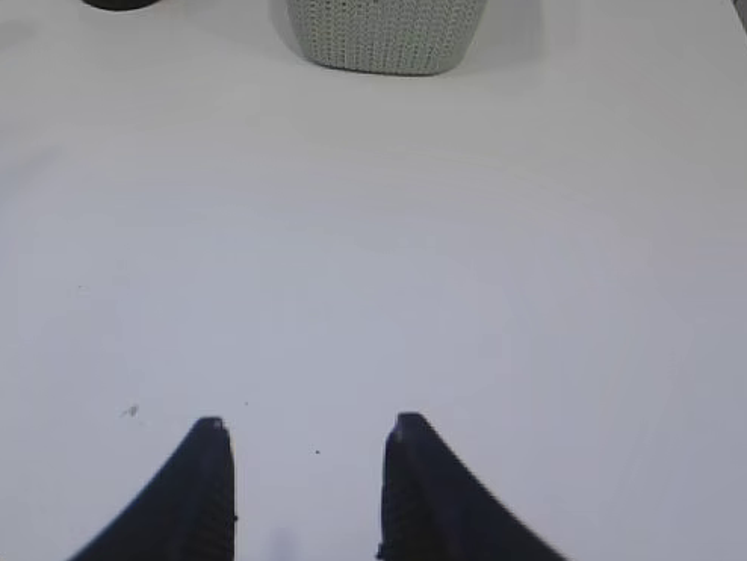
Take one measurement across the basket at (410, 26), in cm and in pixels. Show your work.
Actual size ≈ 13.3 cm
Edges: (289, 11), (483, 11)
Apparent size = 483 - 289 = 194 px
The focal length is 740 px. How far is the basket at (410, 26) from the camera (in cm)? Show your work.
Distance = focal length × actual size / apparent size = 740 × 13.3 / 194 = 50.7 cm
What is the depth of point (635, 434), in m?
0.364
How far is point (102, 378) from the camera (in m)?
0.380
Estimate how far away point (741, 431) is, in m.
0.365
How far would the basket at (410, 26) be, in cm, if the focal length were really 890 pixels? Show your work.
Distance = focal length × actual size / apparent size = 890 × 13.3 / 194 = 61.0 cm
